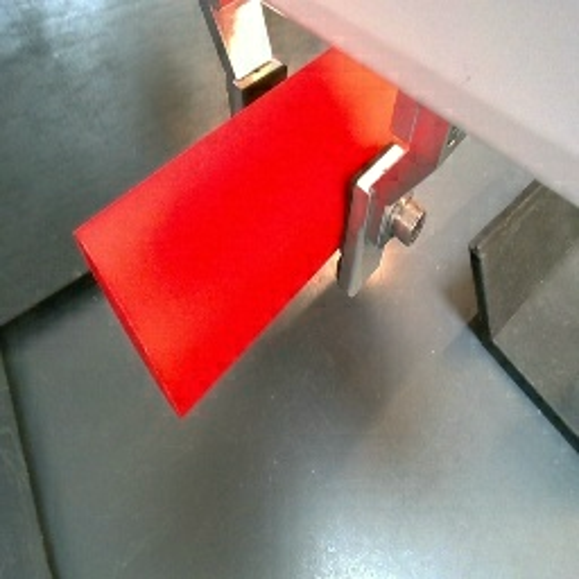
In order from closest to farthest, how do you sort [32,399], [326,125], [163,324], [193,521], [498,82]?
[498,82] < [163,324] < [326,125] < [193,521] < [32,399]

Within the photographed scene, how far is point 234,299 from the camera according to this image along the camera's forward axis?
4.14 inches

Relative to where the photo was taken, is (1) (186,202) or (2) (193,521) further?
(2) (193,521)

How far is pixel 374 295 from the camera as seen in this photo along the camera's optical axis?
199 millimetres

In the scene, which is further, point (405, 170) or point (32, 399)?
point (32, 399)

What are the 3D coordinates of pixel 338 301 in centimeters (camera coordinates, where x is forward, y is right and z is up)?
(19.6, 3.1, -0.4)

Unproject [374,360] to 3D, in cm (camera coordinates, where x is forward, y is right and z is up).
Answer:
(18.1, 4.7, -2.6)

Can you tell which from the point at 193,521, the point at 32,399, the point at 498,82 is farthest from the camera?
the point at 32,399

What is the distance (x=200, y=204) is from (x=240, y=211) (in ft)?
0.040

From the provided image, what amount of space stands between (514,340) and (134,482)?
7.50 inches

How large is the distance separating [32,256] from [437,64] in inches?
7.61

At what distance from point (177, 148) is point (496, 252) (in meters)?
0.177

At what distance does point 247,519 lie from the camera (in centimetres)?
14.8

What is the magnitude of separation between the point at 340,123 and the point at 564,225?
0.162 meters

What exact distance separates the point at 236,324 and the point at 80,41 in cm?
15.7

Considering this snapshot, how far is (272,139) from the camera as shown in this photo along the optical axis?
117 mm

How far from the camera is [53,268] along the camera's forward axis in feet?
0.596

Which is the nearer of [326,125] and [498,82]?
[498,82]

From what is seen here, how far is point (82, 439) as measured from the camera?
16.0 cm

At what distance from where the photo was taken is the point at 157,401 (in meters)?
0.169

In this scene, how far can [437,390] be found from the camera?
0.574ft

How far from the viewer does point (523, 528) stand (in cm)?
14.9

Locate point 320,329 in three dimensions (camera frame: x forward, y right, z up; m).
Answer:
(0.188, 0.020, -0.015)
